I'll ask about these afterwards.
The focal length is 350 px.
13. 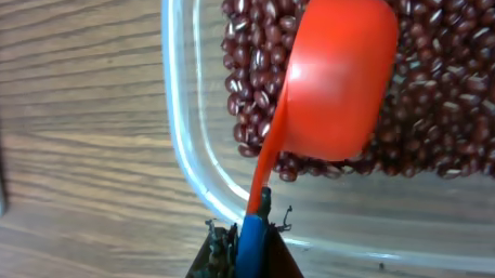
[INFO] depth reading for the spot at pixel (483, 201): 160 mm.
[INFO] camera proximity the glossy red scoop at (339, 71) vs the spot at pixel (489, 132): The glossy red scoop at (339, 71).
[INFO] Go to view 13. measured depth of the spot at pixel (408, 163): 142 mm.
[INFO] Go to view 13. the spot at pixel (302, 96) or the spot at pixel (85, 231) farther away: The spot at pixel (85, 231).
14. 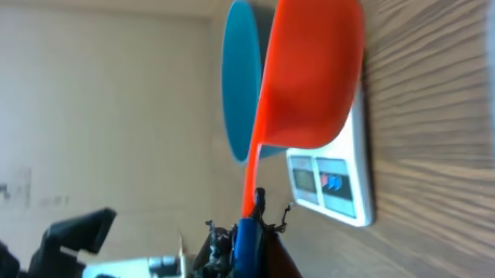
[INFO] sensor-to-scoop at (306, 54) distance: 105 mm.
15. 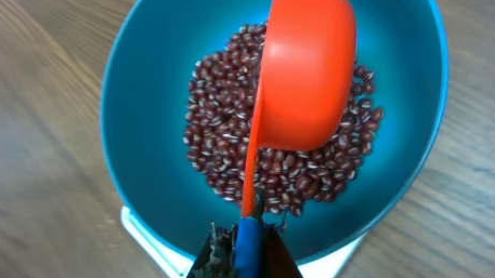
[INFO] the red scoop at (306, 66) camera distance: 104 mm.
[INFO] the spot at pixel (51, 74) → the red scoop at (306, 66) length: 348 mm.
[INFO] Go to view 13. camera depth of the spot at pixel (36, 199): 248 mm.
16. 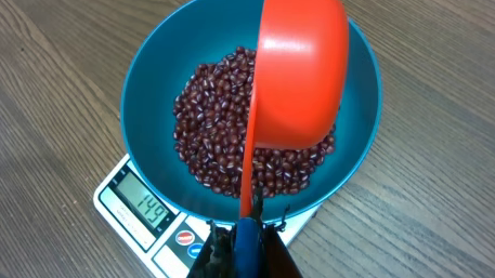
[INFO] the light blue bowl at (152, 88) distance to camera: 260 mm.
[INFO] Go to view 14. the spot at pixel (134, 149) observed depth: 1063 mm.
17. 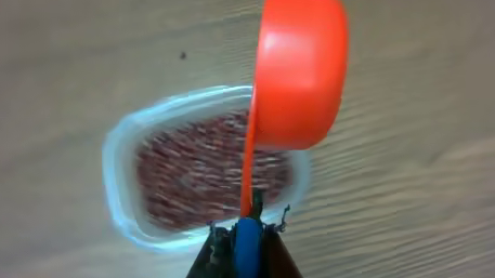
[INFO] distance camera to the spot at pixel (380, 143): 359 mm.
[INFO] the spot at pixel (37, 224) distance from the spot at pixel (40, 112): 115 mm.
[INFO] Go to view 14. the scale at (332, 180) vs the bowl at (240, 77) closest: The scale.
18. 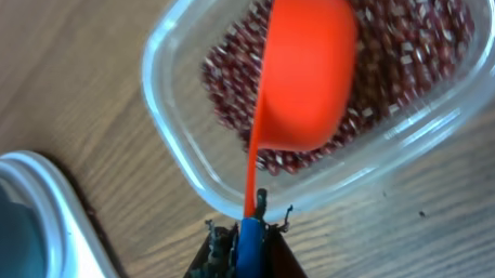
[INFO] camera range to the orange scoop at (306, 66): 129 mm.
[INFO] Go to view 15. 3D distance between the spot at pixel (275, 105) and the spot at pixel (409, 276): 161 mm.
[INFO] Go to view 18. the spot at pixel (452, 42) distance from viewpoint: 150 mm.
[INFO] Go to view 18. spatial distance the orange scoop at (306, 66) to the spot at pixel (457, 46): 74 mm.
